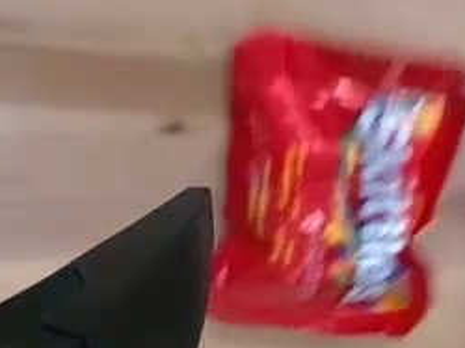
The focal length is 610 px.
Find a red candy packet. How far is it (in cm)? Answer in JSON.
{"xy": [350, 118], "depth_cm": 17.0}
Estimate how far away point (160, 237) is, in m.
0.083
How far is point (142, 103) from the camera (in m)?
0.165
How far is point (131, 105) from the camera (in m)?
0.164
